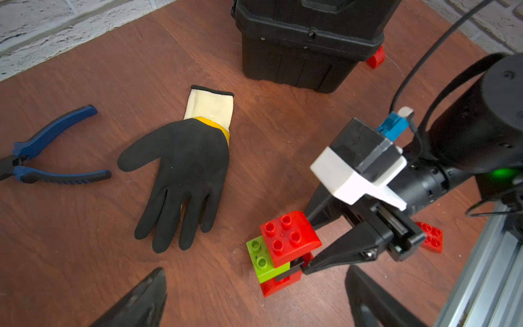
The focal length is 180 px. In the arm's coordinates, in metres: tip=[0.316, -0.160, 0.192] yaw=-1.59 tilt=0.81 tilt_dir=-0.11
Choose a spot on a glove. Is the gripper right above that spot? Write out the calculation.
Glove: at (187, 175)
Going straight down, the gripper lands at: (248, 255)
Gap right in the image ≈ -0.088 m
Gap up in the image ≈ 0.095 m
Image right, in the arm's axes = (cos(yaw), sin(yaw)) = (cos(-1.59), sin(-1.59)) = (-0.019, -1.000)
Image up, in the arm's axes = (-sin(yaw), cos(yaw)) = (1.000, -0.019)
Move = gap right × image right + gap up × image up = -0.088 × (-0.019, -1.000) + 0.095 × (1.000, -0.019) = (0.097, 0.086) m
New position = tip + move = (0.316, -0.160) + (0.097, 0.086) = (0.413, -0.074) m
Length of the move = √(0.097² + 0.086²) = 0.130 m
Lined up (within 0.02 m)? 0.130 ≥ 0.02, so no
